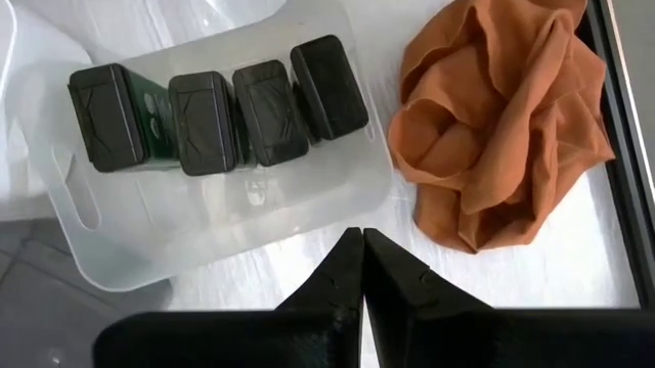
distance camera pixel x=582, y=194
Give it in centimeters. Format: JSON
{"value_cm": 30.8}
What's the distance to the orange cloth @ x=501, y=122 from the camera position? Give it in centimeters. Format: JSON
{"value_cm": 23.0}
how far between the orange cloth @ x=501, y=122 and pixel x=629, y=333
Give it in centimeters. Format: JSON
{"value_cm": 22.0}
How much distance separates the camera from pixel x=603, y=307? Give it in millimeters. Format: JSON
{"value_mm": 320}
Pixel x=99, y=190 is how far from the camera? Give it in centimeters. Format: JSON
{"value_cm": 26.9}
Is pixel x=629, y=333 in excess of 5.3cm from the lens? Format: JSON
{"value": false}
